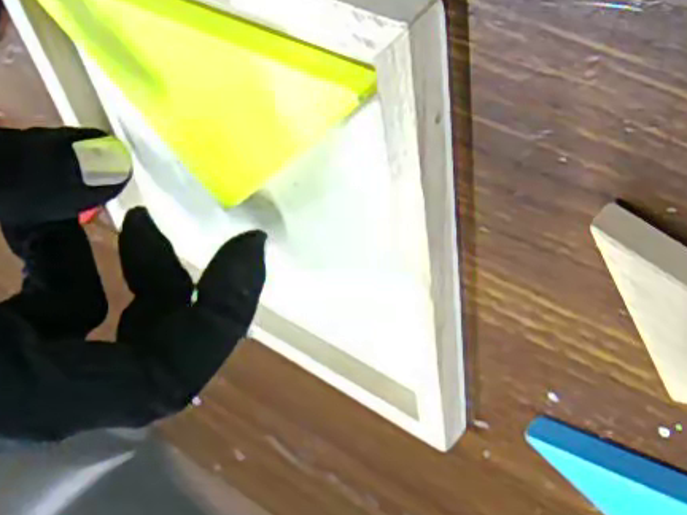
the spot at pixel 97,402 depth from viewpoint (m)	0.23
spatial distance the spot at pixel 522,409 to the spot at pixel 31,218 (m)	0.15
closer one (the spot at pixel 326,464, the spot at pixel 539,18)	spot at pixel 539,18
